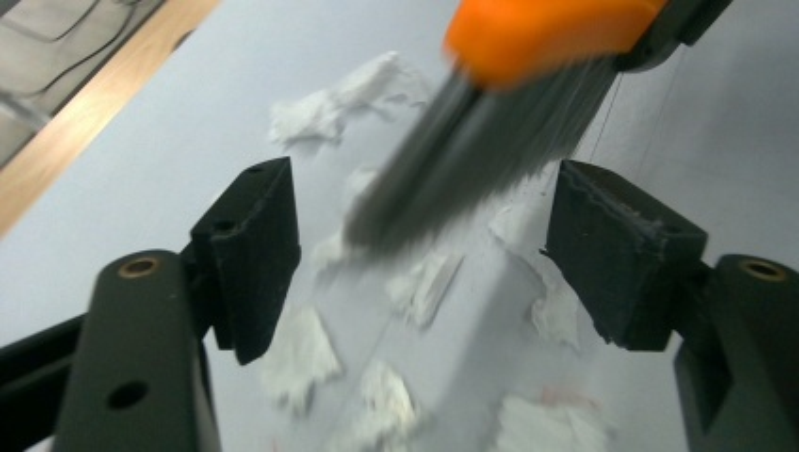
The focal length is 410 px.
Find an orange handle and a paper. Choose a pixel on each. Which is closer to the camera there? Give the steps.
Orange handle: at (515, 40), depth ≈ 9.6 cm
Paper: at (300, 362), depth ≈ 22.5 cm
Depths: 9.6 < 22.5
Answer: orange handle
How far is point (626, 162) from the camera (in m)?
0.242
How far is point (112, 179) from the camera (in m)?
0.313
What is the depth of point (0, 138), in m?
1.311
